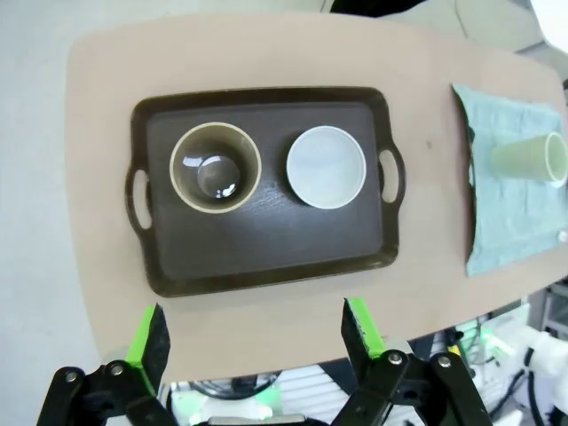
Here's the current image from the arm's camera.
(1) Is the spot at x=306, y=74 located more distant from the camera compared to the spot at x=59, y=90? Yes or no?
Solution: no
(2) what is distance of the spot at x=134, y=98 to the camera
(Unit: inches)
Solution: 17.0
(3) Estimate, in the real 3D scene, the distance from the spot at x=134, y=98 to the spot at x=520, y=15. (Unit: inches)
Solution: 110.4
(4) Quick one: depth of the spot at x=70, y=317 in inches?
Solution: 45.5
(5) Which sits in front relative to the camera, the spot at x=183, y=256 or the spot at x=520, y=15?
Solution: spot at x=183, y=256
